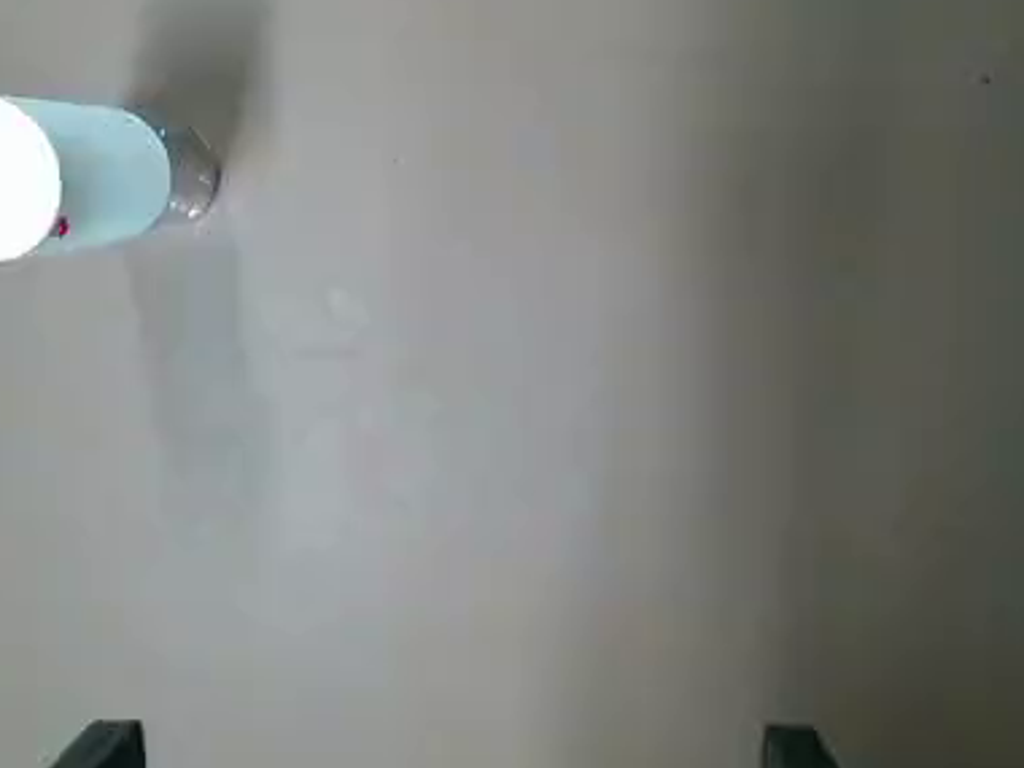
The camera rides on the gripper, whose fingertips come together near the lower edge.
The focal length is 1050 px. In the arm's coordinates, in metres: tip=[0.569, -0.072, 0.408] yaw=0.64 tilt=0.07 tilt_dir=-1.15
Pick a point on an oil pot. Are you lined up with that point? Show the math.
Oil pot: at (30, 179)
Going straight down, the gripper lands at: (526, 343)
Error right in the image: about -0.173 m
Error up in the image: about 0.085 m
Image right, in the arm's axes = (cos(yaw), sin(yaw)) = (cos(0.64), sin(0.64)) = (0.802, 0.597)
Image up, in the arm's axes = (-sin(yaw), cos(yaw)) = (-0.597, 0.802)
Move = error right * image right + error up * image up = -0.173 * (0.802, 0.597) + 0.085 * (-0.597, 0.802) = (-0.189, -0.035) m
Target = tip + move = (0.569, -0.072) + (-0.189, -0.035) = (0.380, -0.107) m
Distance to move = sqrt((-0.189)^2 + (-0.035)^2) = 0.192 m
Lined up (within 0.02 m)? 0.192 >= 0.02, so no
